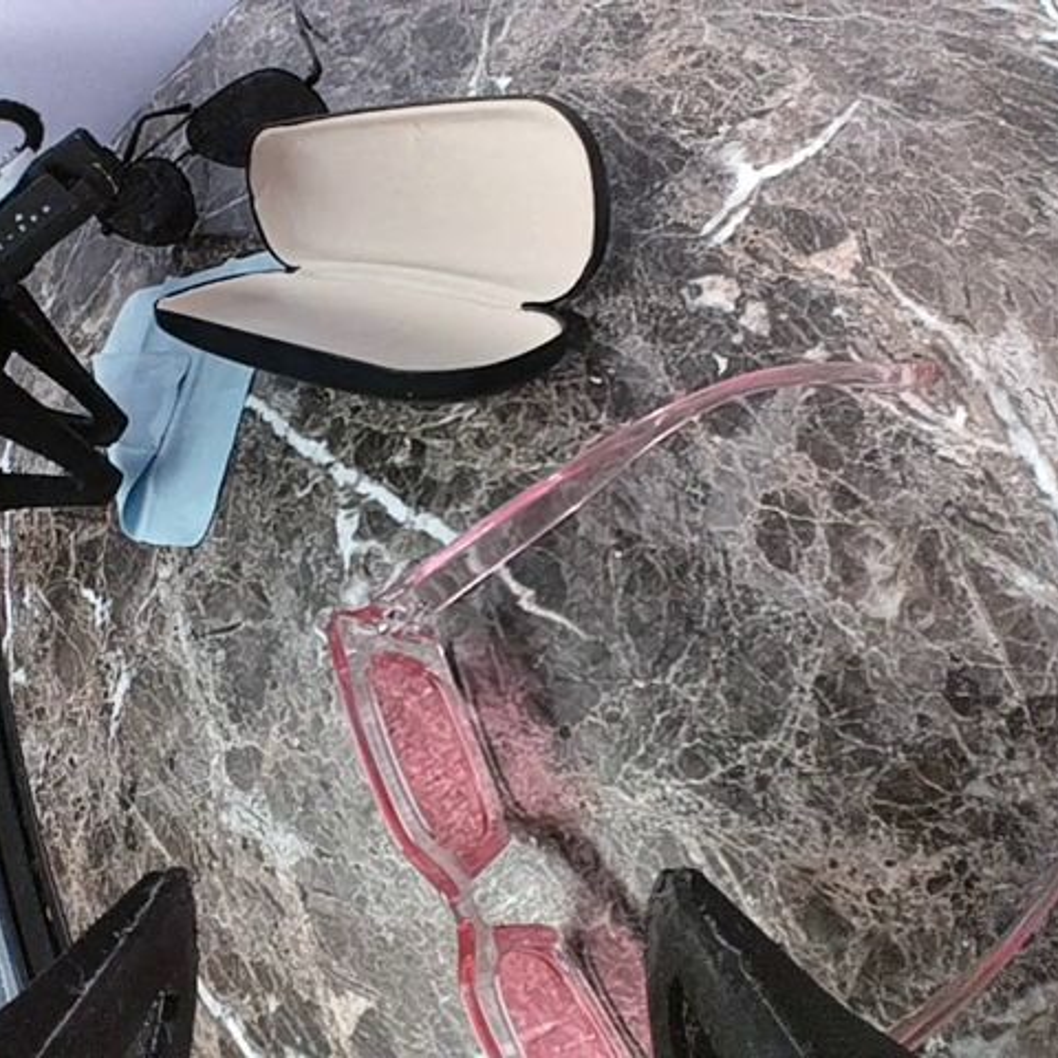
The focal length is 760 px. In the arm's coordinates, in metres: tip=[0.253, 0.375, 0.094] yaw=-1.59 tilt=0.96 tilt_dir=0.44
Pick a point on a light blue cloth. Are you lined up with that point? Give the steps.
Light blue cloth: pixel (181, 395)
Spot straight below the gripper: (616, 868)
Offset right in the picture ≈ -0.175 m
Offset up in the picture ≈ 0.184 m
Picture right, in the arm's axes = (cos(yaw), sin(yaw)) = (cos(-1.59), sin(-1.59)) = (-0.019, -1.000)
Picture up, in the arm's axes = (-sin(yaw), cos(yaw)) = (1.000, -0.019)
Move = offset right · picture right + offset up · picture up = -0.175 · (-0.019, -1.000) + 0.184 · (1.000, -0.019) = (0.187, 0.172) m
New position = tip + move = (0.253, 0.375) + (0.187, 0.172) = (0.440, 0.547) m
Distance to move = √(0.187² + 0.172²) = 0.254 m
Lined up (within 0.02 m)? 0.254 ≥ 0.02, so no
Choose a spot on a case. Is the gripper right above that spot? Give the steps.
Case: pixel (430, 230)
Spot straight below the gripper: (616, 868)
Offset right in the picture ≈ -0.036 m
Offset up in the picture ≈ 0.188 m
Picture right, in the arm's axes = (cos(yaw), sin(yaw)) = (cos(-1.59), sin(-1.59)) = (-0.019, -1.000)
Picture up, in the arm's axes = (-sin(yaw), cos(yaw)) = (1.000, -0.019)
Move = offset right · picture right + offset up · picture up = -0.036 · (-0.019, -1.000) + 0.188 · (1.000, -0.019) = (0.189, 0.032) m
New position = tip + move = (0.253, 0.375) + (0.189, 0.032) = (0.442, 0.407) m
Distance to move = √(0.189² + 0.032²) = 0.192 m
Lined up (within 0.02 m)? 0.192 ≥ 0.02, so no
